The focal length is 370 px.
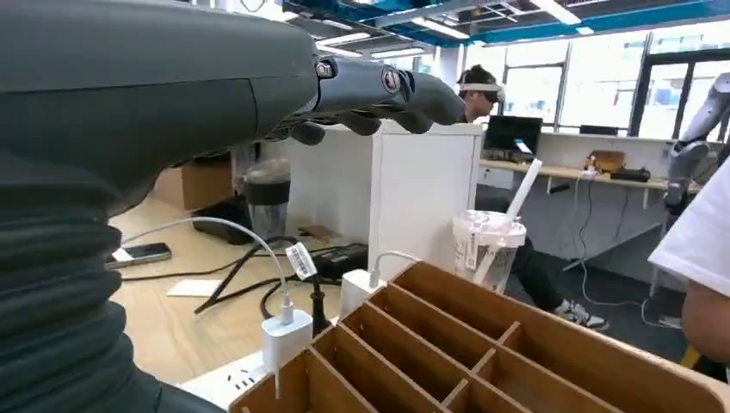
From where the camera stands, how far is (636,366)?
17.8 cm

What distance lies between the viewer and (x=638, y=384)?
17.8cm

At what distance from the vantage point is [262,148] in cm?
99.3

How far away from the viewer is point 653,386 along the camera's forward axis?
6.81 inches

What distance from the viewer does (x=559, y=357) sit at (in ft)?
0.674
